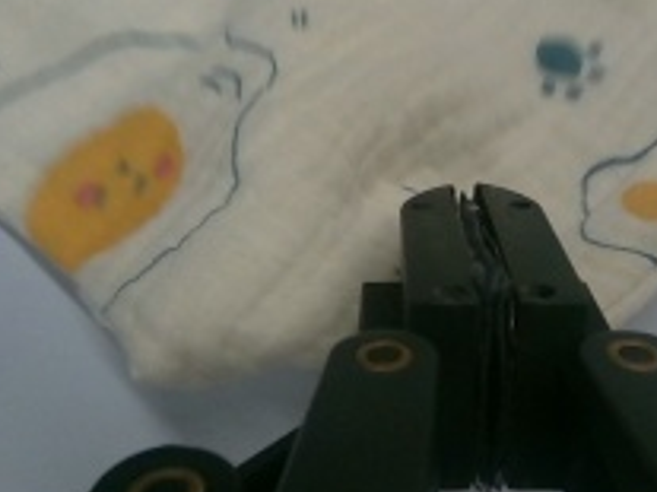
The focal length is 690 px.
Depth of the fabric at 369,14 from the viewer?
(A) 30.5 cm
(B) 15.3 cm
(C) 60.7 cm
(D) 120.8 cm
(B) 15.3 cm
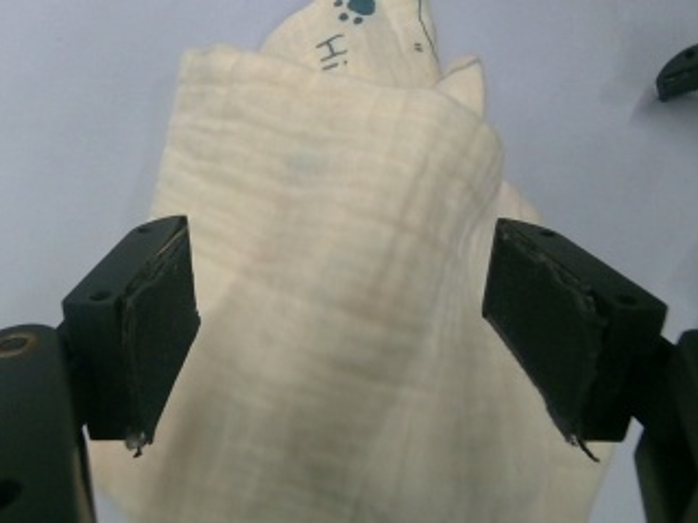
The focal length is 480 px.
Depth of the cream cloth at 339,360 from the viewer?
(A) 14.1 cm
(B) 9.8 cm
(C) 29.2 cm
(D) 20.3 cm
(A) 14.1 cm
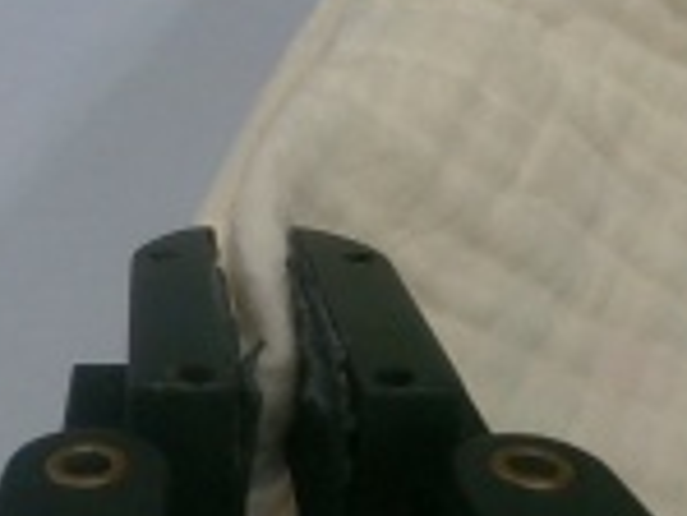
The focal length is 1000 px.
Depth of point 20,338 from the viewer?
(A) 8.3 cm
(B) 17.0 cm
(B) 17.0 cm
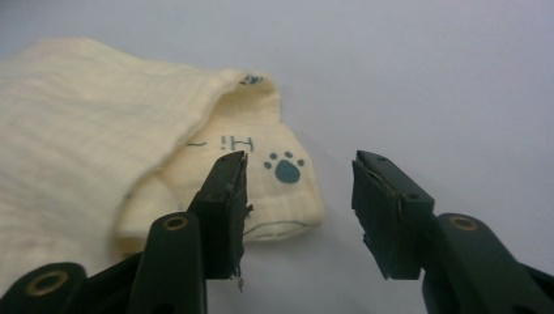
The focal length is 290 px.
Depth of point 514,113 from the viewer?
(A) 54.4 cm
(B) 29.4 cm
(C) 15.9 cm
(C) 15.9 cm
